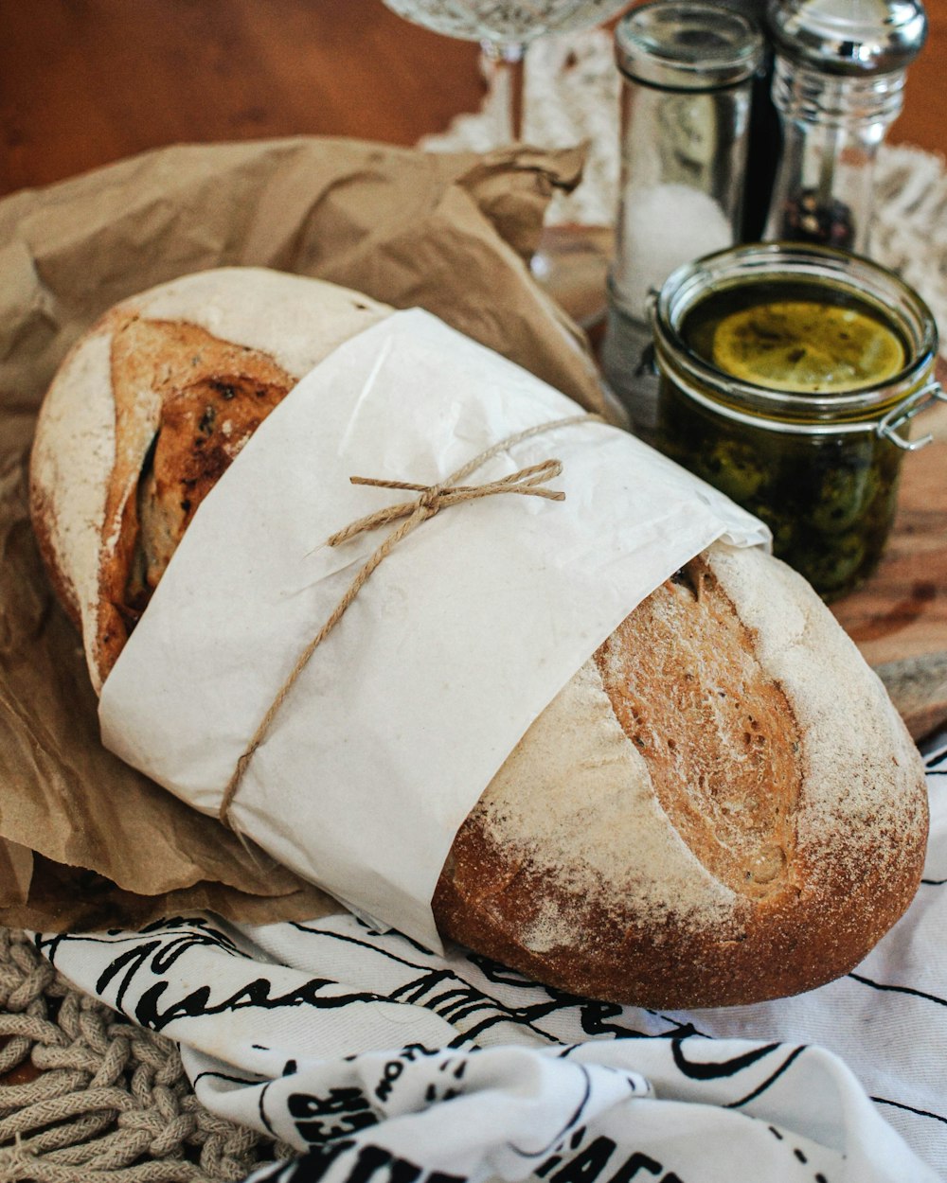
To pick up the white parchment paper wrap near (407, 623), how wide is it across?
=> 10.9 centimetres.
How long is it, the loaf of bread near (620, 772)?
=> 26.8 centimetres.
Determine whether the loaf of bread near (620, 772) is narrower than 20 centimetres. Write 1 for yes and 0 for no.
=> 1
